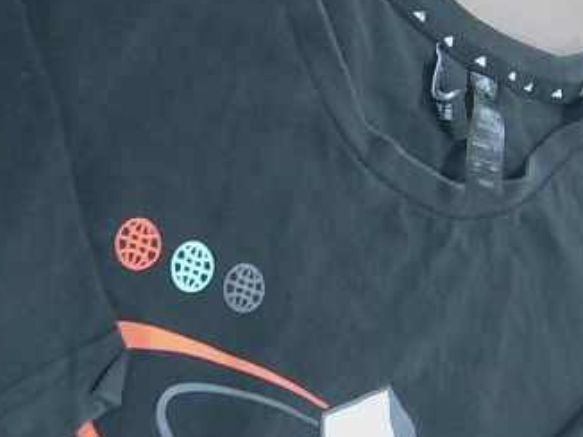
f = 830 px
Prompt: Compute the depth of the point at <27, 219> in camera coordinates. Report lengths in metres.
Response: 0.256

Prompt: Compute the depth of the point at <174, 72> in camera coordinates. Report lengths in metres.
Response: 0.293

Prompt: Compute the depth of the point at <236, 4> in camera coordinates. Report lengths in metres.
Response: 0.310

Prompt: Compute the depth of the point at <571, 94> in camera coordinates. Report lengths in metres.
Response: 0.429

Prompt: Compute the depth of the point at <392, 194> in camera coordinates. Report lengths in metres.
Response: 0.351

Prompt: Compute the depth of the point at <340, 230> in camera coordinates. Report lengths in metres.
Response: 0.336

